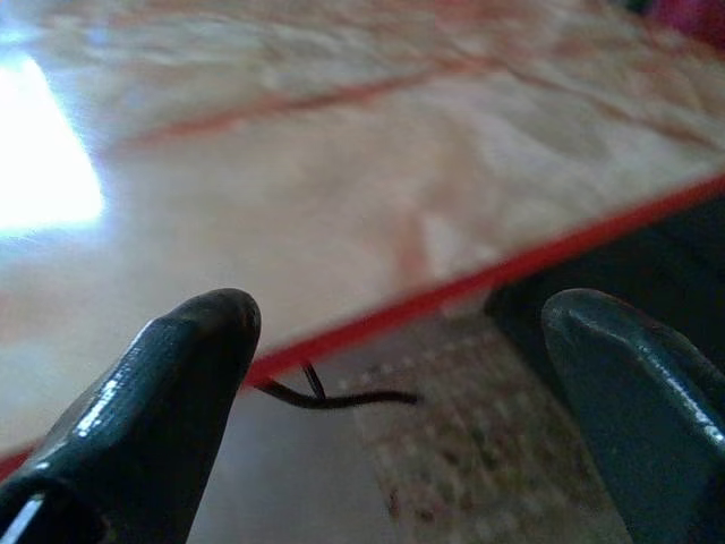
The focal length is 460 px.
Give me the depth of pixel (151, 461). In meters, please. Its depth is about 0.058 m.
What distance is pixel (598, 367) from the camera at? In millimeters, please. Looks like 81 mm.
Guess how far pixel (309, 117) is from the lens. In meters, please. About 0.244 m.
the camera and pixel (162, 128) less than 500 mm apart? Yes
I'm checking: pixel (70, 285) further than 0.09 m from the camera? Yes
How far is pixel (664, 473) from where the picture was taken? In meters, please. Close to 0.065 m.
